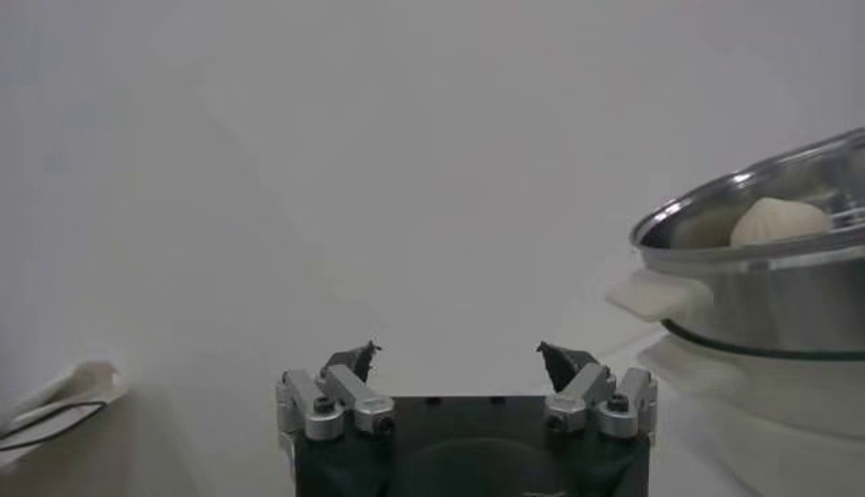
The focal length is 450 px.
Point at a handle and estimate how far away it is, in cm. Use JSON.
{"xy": [656, 296], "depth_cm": 32.0}
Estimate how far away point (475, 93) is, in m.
0.612
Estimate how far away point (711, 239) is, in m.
0.427
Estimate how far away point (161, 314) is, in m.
0.624
